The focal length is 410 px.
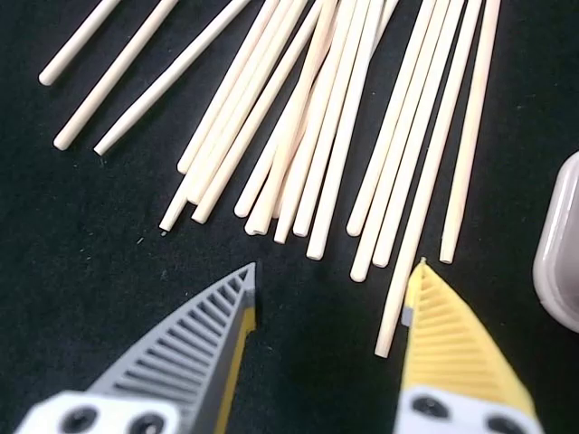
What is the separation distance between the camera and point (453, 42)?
0.626 feet

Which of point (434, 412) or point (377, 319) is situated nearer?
point (434, 412)

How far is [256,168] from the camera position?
0.579 ft

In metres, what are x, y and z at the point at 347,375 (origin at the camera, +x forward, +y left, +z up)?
(0.153, -0.022, -0.059)

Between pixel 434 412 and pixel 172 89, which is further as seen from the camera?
pixel 172 89

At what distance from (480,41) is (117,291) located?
194 mm

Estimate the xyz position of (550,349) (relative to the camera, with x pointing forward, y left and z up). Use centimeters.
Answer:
(15.2, -9.7, -4.9)

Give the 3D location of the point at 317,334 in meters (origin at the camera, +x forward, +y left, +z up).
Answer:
(0.158, -0.011, -0.045)

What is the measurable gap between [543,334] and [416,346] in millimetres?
85

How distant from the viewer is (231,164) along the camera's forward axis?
0.581ft

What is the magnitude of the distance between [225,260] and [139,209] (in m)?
0.045

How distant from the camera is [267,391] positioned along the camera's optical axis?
15.3 cm

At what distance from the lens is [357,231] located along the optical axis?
0.549 ft

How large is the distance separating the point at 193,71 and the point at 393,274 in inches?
5.10

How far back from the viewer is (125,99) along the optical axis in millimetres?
191

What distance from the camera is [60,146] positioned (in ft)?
0.599

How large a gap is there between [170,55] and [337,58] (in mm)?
80

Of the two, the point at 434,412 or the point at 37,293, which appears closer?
the point at 434,412

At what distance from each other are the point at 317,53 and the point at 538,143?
0.104 meters

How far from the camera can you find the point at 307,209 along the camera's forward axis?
0.556ft

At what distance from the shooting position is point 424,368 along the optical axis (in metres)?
0.092
